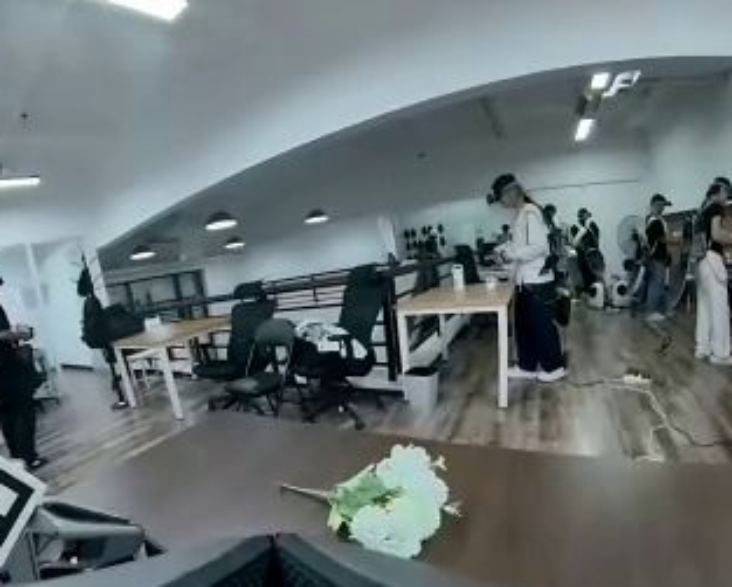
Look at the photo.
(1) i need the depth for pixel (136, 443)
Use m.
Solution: 2.17 m
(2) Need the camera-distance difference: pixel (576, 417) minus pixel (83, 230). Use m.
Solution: -2.28 m
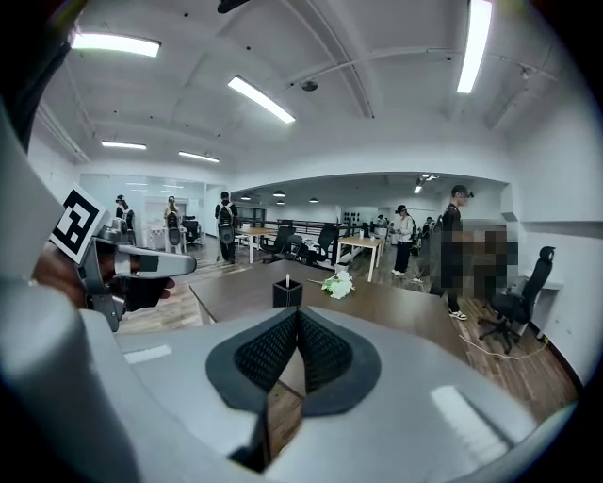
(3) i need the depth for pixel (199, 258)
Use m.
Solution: 3.25 m
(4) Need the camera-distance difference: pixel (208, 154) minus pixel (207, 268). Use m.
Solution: 1.61 m
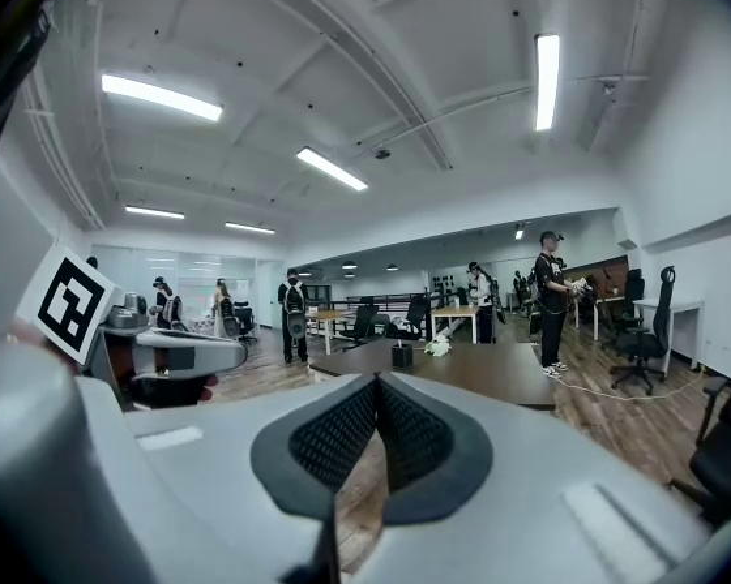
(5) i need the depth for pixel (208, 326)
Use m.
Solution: 3.61 m
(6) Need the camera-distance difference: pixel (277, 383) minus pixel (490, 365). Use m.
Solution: 1.57 m
